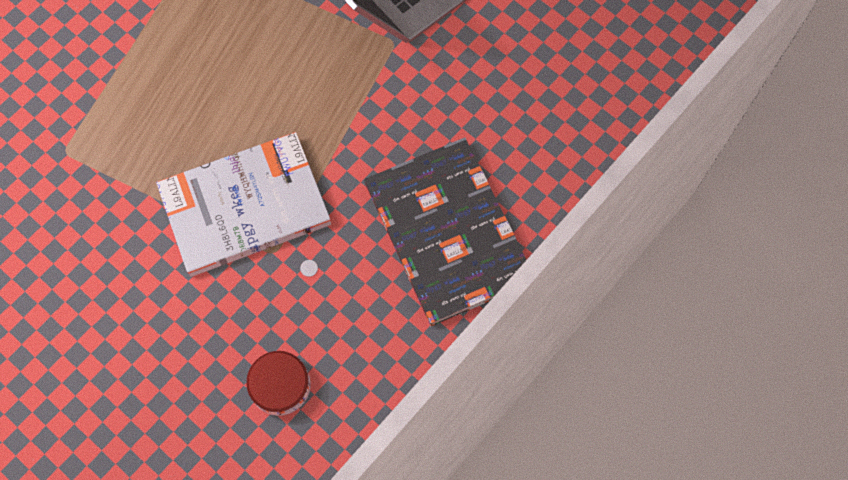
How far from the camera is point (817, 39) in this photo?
8.406 ft

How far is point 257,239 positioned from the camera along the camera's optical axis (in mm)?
1567

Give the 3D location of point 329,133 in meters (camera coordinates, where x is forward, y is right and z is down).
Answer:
(1.646, -0.142, -0.160)

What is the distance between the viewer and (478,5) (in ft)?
5.627

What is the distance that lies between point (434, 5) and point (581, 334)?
910 mm

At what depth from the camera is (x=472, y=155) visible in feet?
5.288

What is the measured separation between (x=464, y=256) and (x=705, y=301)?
3.199ft

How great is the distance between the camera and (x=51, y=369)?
1.532m

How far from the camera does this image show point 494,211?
5.196ft

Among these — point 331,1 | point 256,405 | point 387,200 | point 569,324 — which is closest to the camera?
point 256,405

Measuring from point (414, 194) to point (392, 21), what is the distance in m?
0.290

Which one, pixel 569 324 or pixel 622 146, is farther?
pixel 569 324

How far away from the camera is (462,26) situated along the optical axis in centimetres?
170.3

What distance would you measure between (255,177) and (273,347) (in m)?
0.251

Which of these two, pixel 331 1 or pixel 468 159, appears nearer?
pixel 468 159

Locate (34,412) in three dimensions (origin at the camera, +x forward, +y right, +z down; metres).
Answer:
(1.513, -0.538, 0.238)

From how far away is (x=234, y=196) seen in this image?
5.210 ft
